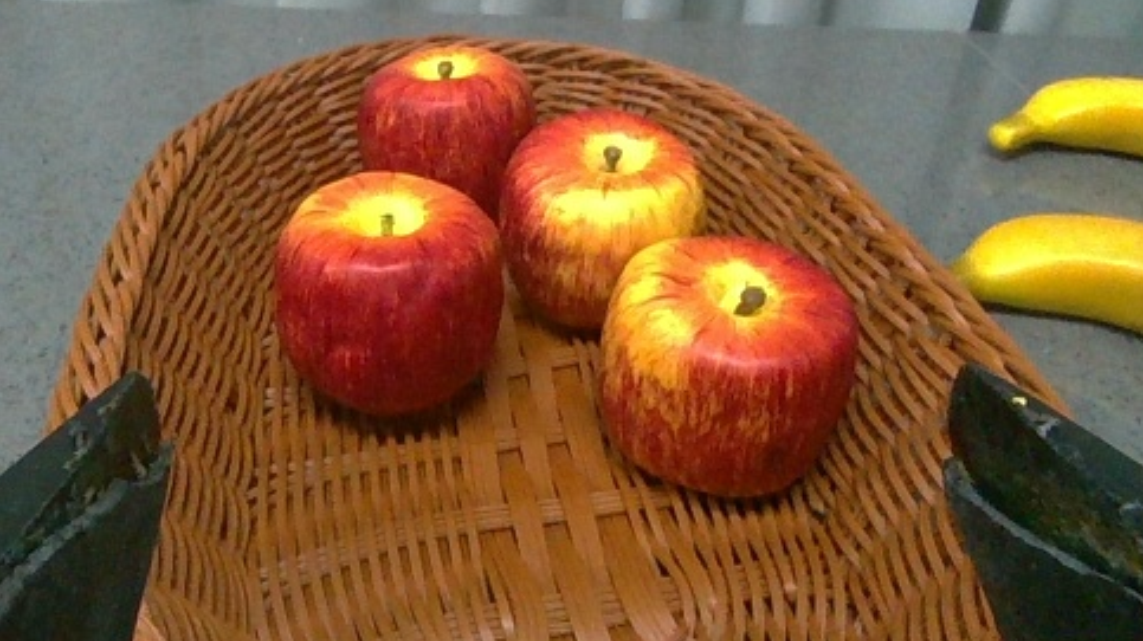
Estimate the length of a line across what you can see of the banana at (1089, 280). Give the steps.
True span ≈ 4.0 cm
Endpoints: (1080, 316), (1107, 218)
Span in pixels = √((1107 − 1080)² + (316 − 218)²) = 102 px
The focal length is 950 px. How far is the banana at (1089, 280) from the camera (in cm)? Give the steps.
Depth = focal length × true span ÷ span in pixels = 950 × 4.0 ÷ 102 = 37.3 cm
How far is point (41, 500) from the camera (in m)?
0.08
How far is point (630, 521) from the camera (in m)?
0.26
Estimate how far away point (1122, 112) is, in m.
0.48
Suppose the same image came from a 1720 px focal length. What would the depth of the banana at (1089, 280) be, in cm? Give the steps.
Depth = focal length × true span ÷ span in pixels = 1720 × 4.0 ÷ 102 = 67.5 cm
